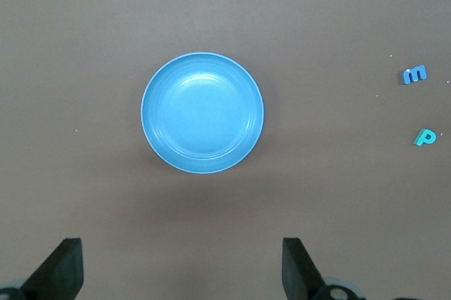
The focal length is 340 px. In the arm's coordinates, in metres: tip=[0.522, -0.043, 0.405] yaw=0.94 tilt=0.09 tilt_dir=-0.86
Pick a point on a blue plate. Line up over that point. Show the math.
Blue plate: pixel (203, 109)
Spot straight below the gripper: (203, 113)
Error right in the image ≈ 0.000 m
Error up in the image ≈ 0.006 m
Image right, in the arm's axes = (cos(yaw), sin(yaw)) = (cos(0.94), sin(0.94)) = (0.590, 0.808)
Image up, in the arm's axes = (-sin(yaw), cos(yaw)) = (-0.808, 0.590)
Move = error right × image right + error up × image up = 0.000 × (0.590, 0.808) + 0.006 × (-0.808, 0.590) = (-0.005, 0.004) m
Goal = tip + move = (0.522, -0.043) + (-0.005, 0.004) = (0.517, -0.039) m
Length of the move = √((-0.005)² + 0.004²) = 0.006 m
Lined up to begin with (within 0.02 m)? 0.006 < 0.02, so yes
